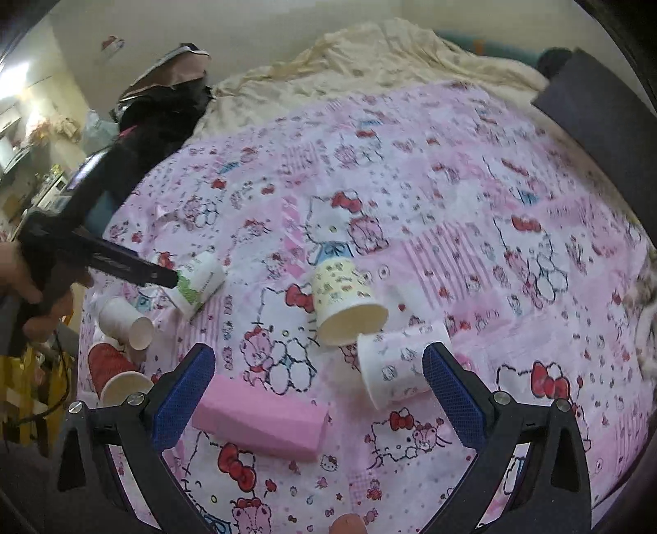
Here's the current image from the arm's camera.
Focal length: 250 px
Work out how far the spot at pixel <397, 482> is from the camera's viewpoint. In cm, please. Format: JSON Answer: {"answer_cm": 15}
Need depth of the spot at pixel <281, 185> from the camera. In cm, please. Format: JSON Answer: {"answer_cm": 43}
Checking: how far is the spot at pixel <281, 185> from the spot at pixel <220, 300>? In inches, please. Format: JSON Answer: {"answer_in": 9}
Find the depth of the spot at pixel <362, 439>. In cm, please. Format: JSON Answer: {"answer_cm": 19}
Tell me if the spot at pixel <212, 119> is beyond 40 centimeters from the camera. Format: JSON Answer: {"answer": true}
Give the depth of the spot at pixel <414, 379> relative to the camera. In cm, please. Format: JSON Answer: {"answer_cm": 17}
